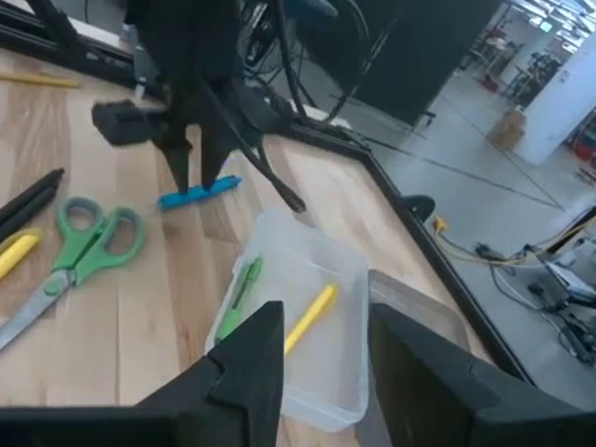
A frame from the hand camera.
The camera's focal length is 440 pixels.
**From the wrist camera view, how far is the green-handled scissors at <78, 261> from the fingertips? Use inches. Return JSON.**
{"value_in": 11.7}

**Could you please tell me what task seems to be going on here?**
A robot seems to be sorting pens or markers into a plastic container.

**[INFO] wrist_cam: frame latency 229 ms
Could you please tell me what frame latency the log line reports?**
The log line reports a frame latency of 229 ms.

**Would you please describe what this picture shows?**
A robot gripper reaches toward a blue pen-like item on a wooden table that also holds scissors, other pen-like items and a clear plastic container, with a workshop-like space behind.

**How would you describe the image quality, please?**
Fairly soft and slightly blurry.

